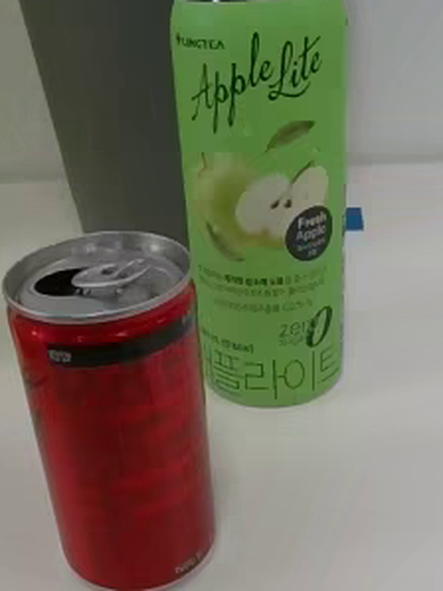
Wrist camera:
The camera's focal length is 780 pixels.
| spatial distance the surface at column 119, row 196 to the gray bin at column 115, row 6 | 103 mm. |
| depth gap the gray bin at column 115, row 6 vs the surface at column 311, row 420 | 58 mm. |
| the surface at column 133, row 503 depth from viewpoint | 221 mm. |
| distance camera to the surface at column 2, row 469 | 303 mm. |
| farther one between the surface at column 238, row 220 and the surface at column 119, row 196 | The surface at column 119, row 196. |
| the surface at column 331, row 265 distance to camera | 306 mm. |
| the surface at column 329, row 200 camera distance | 291 mm. |
